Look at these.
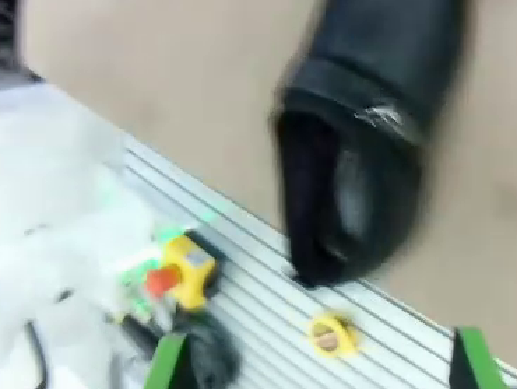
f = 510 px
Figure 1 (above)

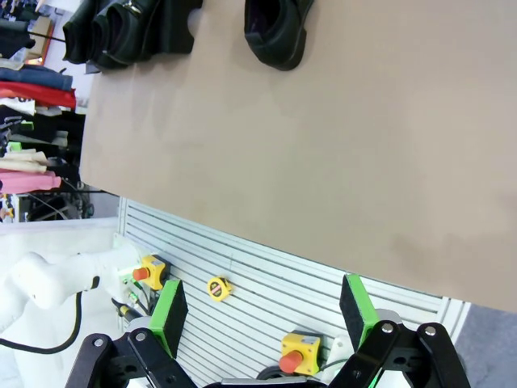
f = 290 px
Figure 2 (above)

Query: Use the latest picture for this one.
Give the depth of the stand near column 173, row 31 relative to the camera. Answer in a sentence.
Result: Its depth is about 52cm.
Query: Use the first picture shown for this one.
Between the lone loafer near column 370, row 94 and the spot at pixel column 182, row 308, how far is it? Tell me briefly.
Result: 61cm
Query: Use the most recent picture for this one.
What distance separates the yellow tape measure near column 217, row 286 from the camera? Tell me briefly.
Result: Depth: 70cm.
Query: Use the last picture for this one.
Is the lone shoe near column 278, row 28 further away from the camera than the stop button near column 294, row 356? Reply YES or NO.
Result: NO.
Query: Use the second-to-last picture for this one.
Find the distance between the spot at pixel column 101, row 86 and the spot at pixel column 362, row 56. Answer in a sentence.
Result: It's about 40cm.
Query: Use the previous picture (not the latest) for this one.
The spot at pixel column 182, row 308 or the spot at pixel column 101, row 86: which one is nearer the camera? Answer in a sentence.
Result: That would be the spot at pixel column 101, row 86.
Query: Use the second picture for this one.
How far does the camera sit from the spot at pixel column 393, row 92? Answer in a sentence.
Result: The spot at pixel column 393, row 92 sits about 36cm away.
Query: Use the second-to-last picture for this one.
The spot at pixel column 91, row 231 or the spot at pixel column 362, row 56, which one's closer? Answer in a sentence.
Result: The spot at pixel column 362, row 56 is nearer.
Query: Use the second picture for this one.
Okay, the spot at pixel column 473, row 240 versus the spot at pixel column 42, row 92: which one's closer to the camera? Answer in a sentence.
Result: That's the spot at pixel column 473, row 240.
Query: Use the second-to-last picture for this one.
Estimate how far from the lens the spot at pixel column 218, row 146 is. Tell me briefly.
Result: Approximately 46cm.
